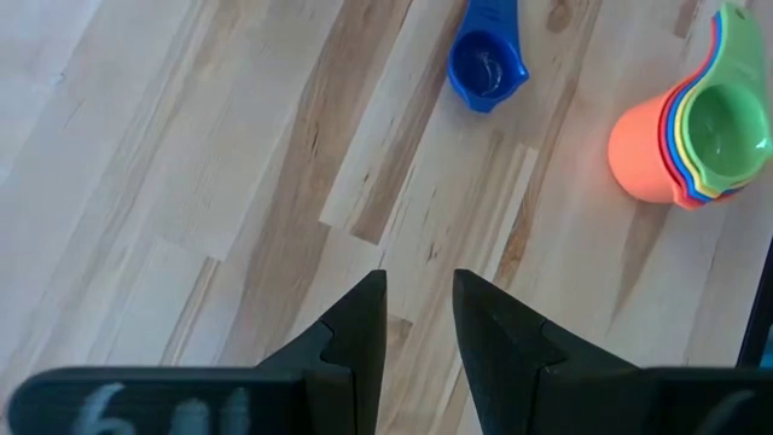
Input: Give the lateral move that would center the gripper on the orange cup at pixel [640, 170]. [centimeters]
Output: The lateral offset of the orange cup at pixel [640, 170] from the gripper fingertips is 16.7 cm right.
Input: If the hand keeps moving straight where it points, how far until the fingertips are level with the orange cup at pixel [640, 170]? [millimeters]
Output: In the pointing direction, the distance still to close between the jaws and the orange cup at pixel [640, 170] is 173 mm.
